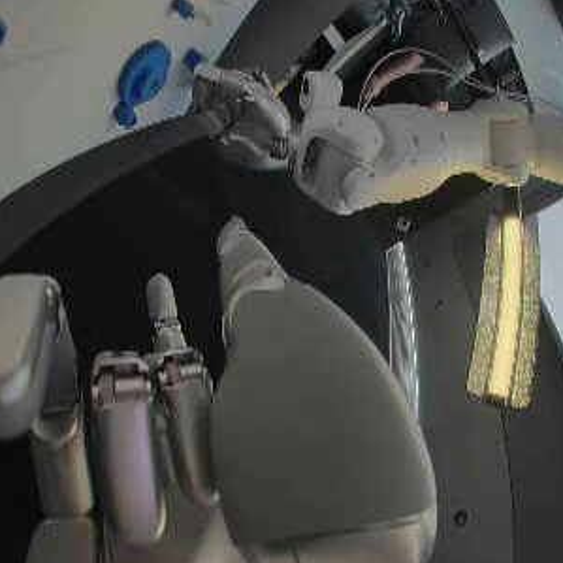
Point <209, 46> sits 10.7 inches from the camera.
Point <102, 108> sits 7.5 inches from the camera.
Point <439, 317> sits 78.4 inches from the camera.
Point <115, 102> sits 8.0 inches from the camera.
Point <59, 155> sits 6.9 inches from the camera.
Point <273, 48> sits 17.8 inches from the camera.
